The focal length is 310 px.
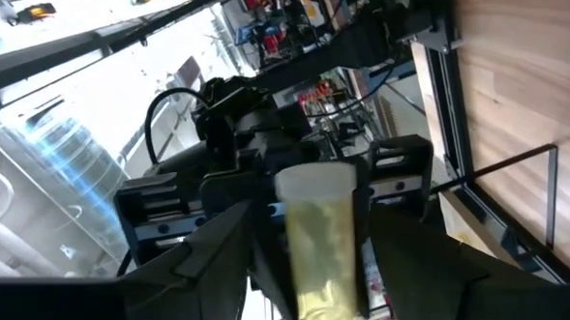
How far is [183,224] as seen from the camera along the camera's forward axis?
17.8 cm

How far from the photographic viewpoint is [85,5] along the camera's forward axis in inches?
113.51

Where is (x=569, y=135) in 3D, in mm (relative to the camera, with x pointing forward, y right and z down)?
(344, 318, -27)

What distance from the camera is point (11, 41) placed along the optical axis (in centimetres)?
229.1

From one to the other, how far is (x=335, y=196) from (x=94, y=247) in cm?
319.0

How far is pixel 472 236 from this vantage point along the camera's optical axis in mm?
339

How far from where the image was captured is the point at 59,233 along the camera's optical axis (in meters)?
2.451

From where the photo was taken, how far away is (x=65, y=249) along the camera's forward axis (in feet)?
8.107

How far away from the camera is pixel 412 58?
62.76 inches

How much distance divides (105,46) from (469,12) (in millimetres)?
3154

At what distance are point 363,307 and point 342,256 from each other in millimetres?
22

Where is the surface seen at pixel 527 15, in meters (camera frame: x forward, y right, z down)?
(0.332, 0.261, -0.155)

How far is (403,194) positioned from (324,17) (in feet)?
5.198

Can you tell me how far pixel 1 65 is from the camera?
2006 millimetres

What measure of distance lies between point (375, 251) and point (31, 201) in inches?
114.17

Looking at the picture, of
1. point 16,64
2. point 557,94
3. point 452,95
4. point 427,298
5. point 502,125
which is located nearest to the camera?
point 427,298

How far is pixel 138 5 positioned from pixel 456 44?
374.2 cm

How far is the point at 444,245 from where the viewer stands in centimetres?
7.3

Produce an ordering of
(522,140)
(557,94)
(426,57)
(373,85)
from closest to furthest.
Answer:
1. (557,94)
2. (522,140)
3. (426,57)
4. (373,85)

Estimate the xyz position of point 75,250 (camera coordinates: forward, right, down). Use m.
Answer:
(2.556, -1.716, 0.748)

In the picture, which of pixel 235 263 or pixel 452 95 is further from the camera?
pixel 452 95

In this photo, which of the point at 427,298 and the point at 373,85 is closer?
the point at 427,298

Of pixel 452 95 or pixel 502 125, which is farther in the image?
pixel 452 95
